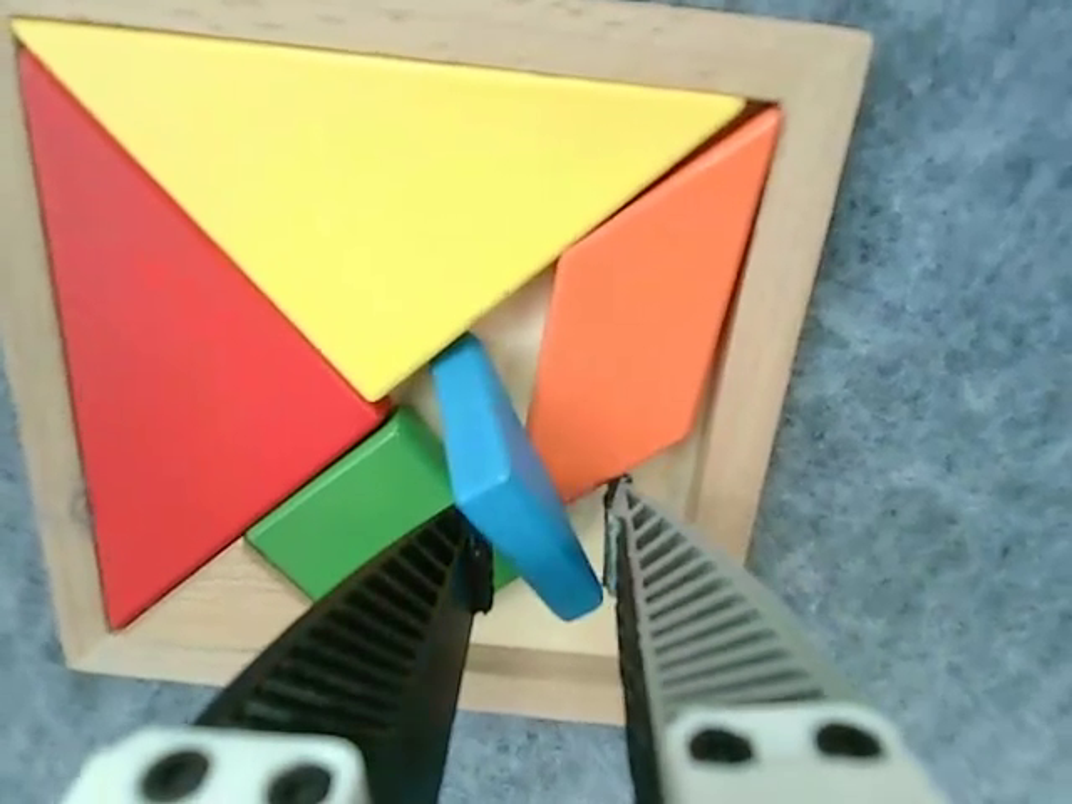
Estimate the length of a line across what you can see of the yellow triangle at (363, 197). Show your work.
Real size ≈ 4.5 cm
Endpoints: (343, 374), (379, 56)
Size in the image = √((379 − 343)² + (374 − 56)²) = 320 px
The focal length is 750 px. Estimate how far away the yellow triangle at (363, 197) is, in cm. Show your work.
Depth = focal length × real size / size in the image = 750 × 4.5 / 320 = 10.5 cm
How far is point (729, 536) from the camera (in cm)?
12.8
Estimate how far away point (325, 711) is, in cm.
8.3
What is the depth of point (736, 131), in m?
0.10
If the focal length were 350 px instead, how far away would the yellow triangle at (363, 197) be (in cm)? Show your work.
Depth = focal length × real size / size in the image = 350 × 4.5 / 320 = 4.9 cm
